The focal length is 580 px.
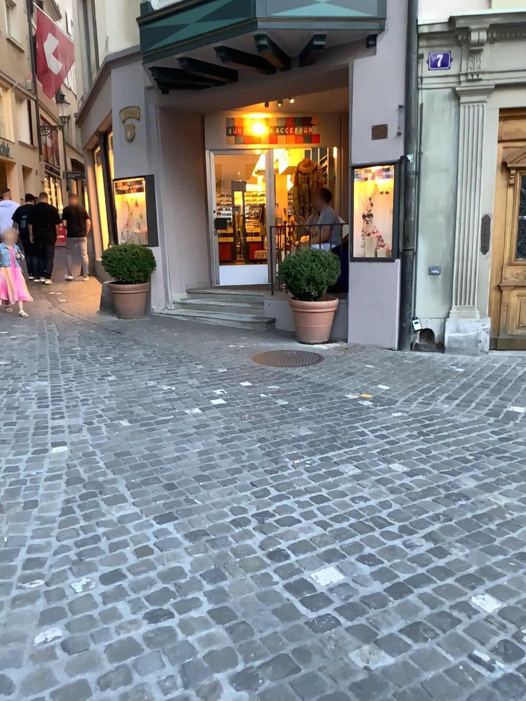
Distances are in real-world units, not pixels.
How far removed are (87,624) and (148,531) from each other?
0.61 metres

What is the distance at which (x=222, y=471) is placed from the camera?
3160 mm

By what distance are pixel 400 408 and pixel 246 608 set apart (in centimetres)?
260

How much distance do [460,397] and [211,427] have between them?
2.07 metres

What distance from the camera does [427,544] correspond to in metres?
2.42

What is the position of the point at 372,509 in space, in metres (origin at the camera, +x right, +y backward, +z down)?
(0.52, -2.73, 0.78)

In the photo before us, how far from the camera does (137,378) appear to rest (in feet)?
16.3

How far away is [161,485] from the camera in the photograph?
9.78ft

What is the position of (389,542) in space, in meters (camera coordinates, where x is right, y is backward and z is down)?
(0.53, -2.44, 0.83)

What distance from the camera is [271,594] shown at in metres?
2.07

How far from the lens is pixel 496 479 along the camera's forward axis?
3090mm

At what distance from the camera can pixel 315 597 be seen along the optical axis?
2.06 meters

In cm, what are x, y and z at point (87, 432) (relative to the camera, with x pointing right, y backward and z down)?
(-111, -371, 57)

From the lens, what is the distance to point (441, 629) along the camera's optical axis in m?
1.89

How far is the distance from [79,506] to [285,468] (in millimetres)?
1095

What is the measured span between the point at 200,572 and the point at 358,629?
637mm

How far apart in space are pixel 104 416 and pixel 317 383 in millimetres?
1831

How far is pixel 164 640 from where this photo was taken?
6.01 ft
